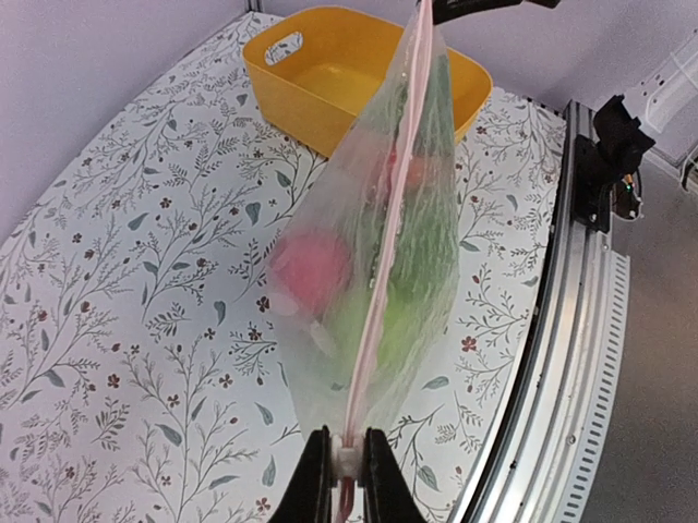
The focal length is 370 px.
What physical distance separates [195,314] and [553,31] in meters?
0.73

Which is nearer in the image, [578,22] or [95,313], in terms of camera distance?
[95,313]

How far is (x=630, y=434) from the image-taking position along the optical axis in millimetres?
330

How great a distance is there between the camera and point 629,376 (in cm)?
36.5

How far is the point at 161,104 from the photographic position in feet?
1.77

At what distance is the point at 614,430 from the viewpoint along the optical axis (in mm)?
334

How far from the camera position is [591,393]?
35.7 centimetres

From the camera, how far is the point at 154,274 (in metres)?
0.41

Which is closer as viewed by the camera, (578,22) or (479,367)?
(479,367)

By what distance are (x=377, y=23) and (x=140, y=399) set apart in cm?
58.6

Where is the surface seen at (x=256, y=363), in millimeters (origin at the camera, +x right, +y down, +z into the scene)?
(-92, 110, 366)

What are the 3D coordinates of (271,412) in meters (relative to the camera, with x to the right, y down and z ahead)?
(-0.074, 0.155, 0.344)

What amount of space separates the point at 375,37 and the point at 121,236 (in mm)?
464

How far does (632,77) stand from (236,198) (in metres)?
0.73

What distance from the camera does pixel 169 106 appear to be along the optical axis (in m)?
0.54

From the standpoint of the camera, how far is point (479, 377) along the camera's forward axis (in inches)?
14.47

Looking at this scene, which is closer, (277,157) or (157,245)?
(157,245)

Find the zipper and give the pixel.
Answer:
(382, 262)
